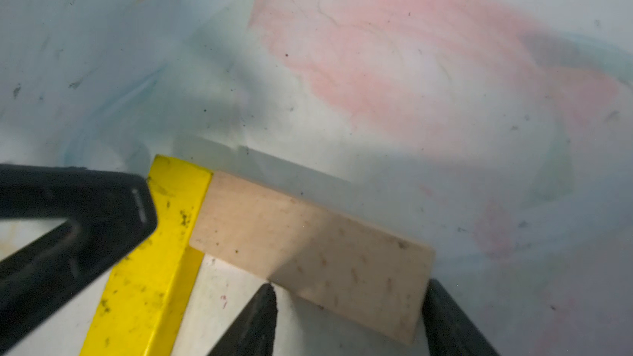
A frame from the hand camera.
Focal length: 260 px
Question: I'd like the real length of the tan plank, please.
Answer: 8.8 cm.

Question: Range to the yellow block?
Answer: 9.8 cm.

